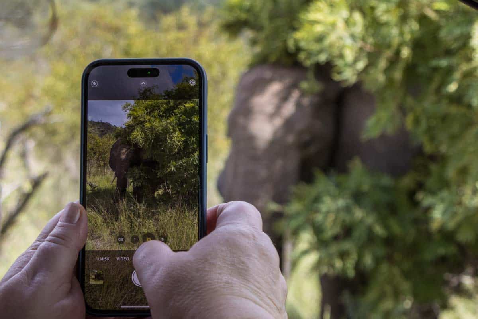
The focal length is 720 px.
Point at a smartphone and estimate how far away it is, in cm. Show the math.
Position in the image: (139, 171)
Opposite edges: (116, 314), (156, 60)
Size in pixels = sqrt((156 - 116)^2 + (314 - 60)^2) = 257 px
True size: about 16.2 cm
Distance = focal length * true size / size in pixels = 720 * 16.2 / 257 = 45.4 cm
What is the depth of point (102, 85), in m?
0.474
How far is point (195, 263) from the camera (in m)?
0.378
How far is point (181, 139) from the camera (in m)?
0.458
